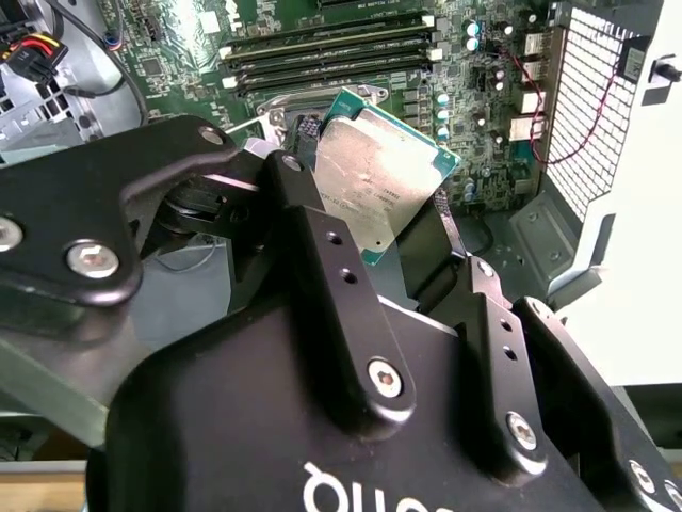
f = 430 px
Of pixel (x=516, y=283) and pixel (x=422, y=276), the one with the larger depth is pixel (x=516, y=283).
Along the camera's viewing axis, pixel (x=443, y=57) is 303 mm out.
Given pixel (x=366, y=344) and pixel (x=399, y=281), the farther one from the lens is pixel (x=399, y=281).
The camera is separated from pixel (x=213, y=109) by 334 mm.
From the lens, pixel (x=271, y=156) is about 114 mm away.
